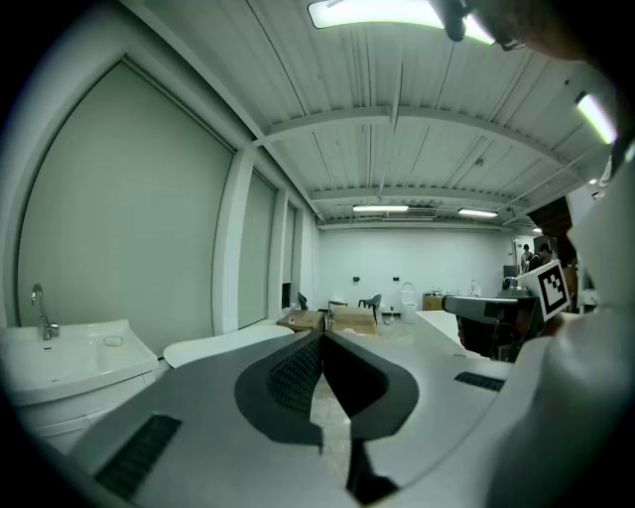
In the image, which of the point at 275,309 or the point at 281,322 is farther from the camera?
the point at 275,309

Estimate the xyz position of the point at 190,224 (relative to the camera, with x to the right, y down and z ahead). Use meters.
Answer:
(-1.180, -0.288, 1.121)

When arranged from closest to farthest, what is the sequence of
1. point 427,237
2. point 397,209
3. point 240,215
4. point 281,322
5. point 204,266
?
point 204,266
point 240,215
point 281,322
point 397,209
point 427,237

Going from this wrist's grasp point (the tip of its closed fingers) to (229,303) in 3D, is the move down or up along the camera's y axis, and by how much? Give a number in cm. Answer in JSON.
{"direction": "down", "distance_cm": 43.4}

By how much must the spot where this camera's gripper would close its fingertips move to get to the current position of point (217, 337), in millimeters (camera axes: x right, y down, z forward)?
(-861, 634, 919)

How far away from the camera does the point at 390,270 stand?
4.147m

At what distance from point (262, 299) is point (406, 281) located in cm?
382.4

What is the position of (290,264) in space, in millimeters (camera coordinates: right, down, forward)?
(-633, 182, 3197)

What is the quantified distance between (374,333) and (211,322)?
190.4 centimetres

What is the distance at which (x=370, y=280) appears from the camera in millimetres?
4258

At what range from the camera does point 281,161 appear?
1.983 m

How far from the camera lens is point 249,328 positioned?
4.900 feet

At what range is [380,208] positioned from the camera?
3120 millimetres

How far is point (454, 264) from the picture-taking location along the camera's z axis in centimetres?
362.2

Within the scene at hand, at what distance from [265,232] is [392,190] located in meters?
2.583

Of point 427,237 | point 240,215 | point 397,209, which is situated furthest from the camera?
point 427,237

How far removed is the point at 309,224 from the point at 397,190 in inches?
86.88

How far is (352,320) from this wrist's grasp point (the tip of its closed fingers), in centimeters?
203.2

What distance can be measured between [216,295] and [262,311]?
1.004 metres

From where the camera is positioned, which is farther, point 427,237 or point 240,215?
point 427,237

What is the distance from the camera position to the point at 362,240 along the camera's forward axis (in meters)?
4.491

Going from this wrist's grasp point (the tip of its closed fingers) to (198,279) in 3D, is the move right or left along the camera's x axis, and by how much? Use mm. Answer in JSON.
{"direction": "left", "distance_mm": 1161}

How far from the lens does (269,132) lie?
151.8 centimetres

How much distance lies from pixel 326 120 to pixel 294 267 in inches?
105.35

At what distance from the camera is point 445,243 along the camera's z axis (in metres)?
3.780

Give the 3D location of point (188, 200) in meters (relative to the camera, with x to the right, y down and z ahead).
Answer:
(-1.198, -0.503, 1.067)

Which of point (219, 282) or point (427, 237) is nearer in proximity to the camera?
point (219, 282)
